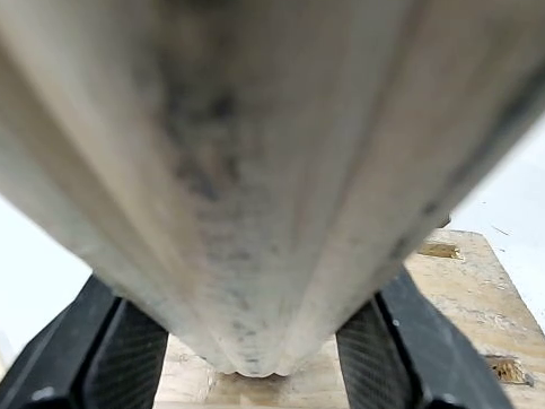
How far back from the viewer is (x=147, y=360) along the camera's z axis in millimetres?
69

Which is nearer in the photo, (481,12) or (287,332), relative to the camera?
(481,12)

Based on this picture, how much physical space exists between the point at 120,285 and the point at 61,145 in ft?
0.094

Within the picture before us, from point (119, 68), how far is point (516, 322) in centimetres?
17.2

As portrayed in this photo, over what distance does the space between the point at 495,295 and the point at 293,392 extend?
0.098 metres

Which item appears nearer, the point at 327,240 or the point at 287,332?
the point at 327,240

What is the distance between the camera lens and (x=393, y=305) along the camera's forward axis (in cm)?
6.2

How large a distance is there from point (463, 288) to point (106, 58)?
0.159 m

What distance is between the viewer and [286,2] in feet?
0.097

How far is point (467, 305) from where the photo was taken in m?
0.141

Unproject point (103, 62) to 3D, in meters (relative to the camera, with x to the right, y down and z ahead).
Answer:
(-0.016, -0.013, 0.033)

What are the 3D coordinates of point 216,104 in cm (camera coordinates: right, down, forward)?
(-0.6, -1.0, 3.4)

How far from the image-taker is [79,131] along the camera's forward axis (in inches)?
1.53

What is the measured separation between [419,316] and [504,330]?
0.107m

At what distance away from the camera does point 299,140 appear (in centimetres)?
3.7

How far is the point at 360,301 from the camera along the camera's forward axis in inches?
2.49

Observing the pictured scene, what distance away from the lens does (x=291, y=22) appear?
0.030 meters

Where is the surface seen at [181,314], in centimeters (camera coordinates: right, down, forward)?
(-1.8, 2.2, 6.6)

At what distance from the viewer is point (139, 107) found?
3.5 centimetres

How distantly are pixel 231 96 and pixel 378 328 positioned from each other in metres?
0.049
